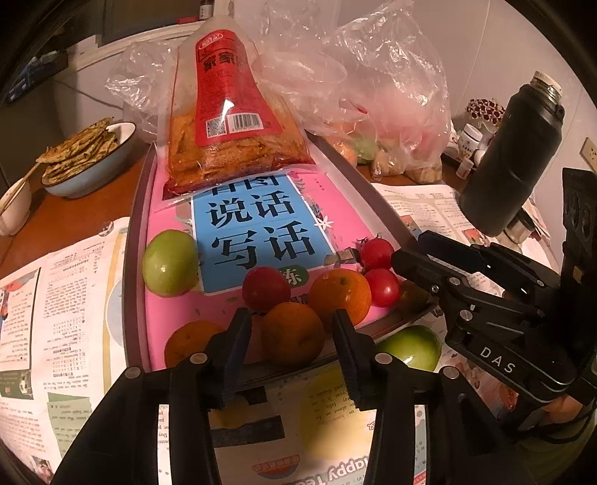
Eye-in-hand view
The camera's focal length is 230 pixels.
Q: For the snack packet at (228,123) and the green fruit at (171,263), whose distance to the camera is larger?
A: the snack packet
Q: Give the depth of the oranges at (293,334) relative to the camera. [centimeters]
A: The camera is 10.9 centimeters from the oranges at (293,334).
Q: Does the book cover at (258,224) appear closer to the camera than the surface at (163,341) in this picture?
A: no
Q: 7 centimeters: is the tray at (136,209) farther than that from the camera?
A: yes
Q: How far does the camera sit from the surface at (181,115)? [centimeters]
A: Maybe 20.5 centimeters.
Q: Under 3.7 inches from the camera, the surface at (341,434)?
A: no
